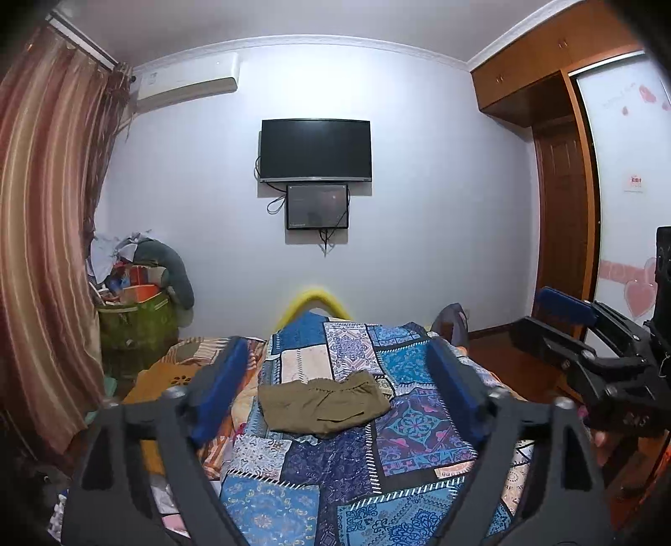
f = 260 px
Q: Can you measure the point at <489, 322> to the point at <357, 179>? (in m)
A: 1.74
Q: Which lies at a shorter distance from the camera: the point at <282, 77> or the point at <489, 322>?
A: point at <282, 77>
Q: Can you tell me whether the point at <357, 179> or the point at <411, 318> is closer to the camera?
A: point at <357, 179>
